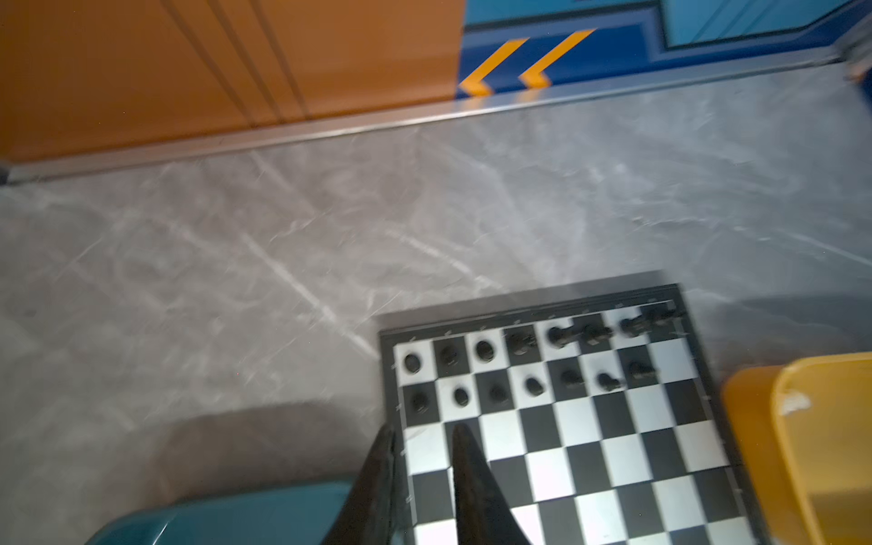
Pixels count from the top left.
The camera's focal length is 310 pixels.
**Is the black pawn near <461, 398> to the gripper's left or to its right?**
right

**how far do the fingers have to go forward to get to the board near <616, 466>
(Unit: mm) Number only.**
107

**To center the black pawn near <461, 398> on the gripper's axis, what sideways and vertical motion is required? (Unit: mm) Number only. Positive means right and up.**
+37, -144

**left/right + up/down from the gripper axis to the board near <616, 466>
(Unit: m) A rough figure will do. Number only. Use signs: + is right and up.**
+0.17, -0.19

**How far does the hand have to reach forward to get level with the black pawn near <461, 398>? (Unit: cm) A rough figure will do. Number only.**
14

